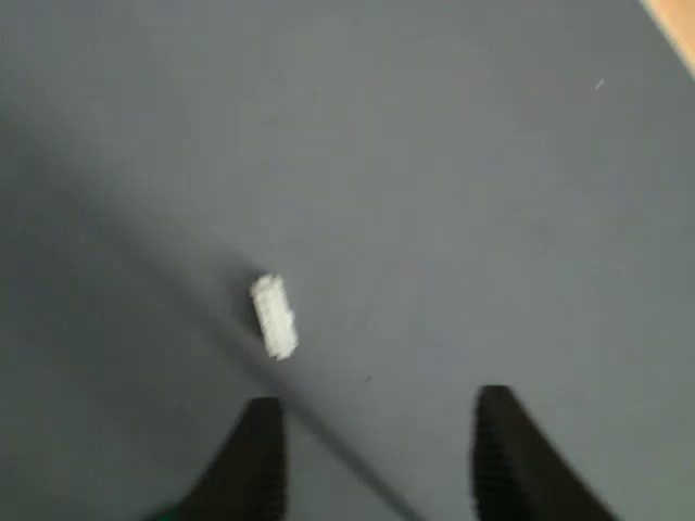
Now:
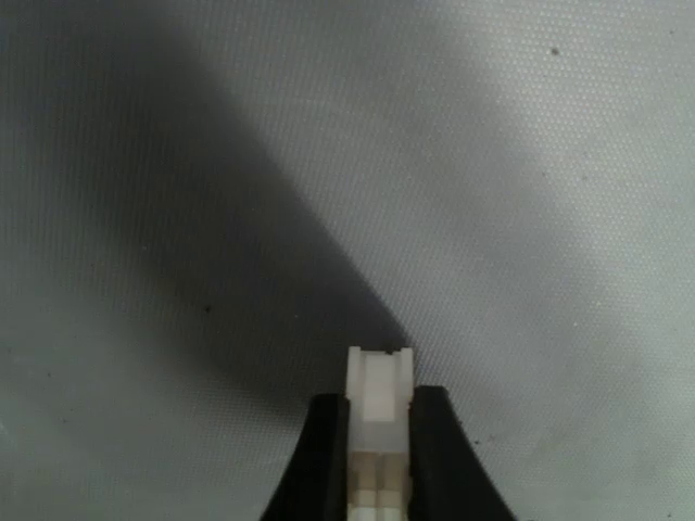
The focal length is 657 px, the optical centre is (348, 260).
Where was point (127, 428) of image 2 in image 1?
[146, 355]
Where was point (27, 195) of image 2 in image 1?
[96, 232]
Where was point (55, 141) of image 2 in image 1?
[108, 205]
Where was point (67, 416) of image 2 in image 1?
[115, 353]
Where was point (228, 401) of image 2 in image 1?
[196, 328]
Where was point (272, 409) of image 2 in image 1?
[219, 329]
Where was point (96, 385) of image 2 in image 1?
[129, 331]
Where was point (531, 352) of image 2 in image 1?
[335, 271]
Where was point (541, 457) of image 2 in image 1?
[359, 333]
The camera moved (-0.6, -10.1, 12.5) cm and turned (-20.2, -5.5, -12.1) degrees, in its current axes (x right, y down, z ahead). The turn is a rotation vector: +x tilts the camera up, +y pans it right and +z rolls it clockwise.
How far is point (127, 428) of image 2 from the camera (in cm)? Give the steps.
In image 1: (146, 355)
Lens distortion: small
Corrected for the turn = (146, 355) rotated by (20.2, 5.5, 12.1) degrees = (219, 85)
Parallax in y = 85 − 428 = -343 px
Pixels from centre = 85 − 260 = -175 px
Depth = (focal length × move down − pixels from centre × move ahead) ÷ parallax = (657 × (-10.1) − (-175) × 12.5) ÷ (-343) = (-6635.7 − (-2187.5)) ÷ (-343) = -4448.2 ÷ (-343) = 13.0 cm
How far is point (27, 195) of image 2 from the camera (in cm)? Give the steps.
In image 1: (96, 232)
Lens distortion: small
Corrected for the turn = (96, 232) rotated by (20.2, 5.5, 12.1) degrees = (184, -59)
Parallax in y = -59 − 195 = -254 px
Pixels from centre = -59 − 260 = -319 px
Depth = (focal length × move down − pixels from centre × move ahead) ÷ parallax = (657 × (-10.1) − (-319) × 12.5) ÷ (-254) = (-6635.7 − (-3987.5)) ÷ (-254) = -2648.2 ÷ (-254) = 10.4 cm
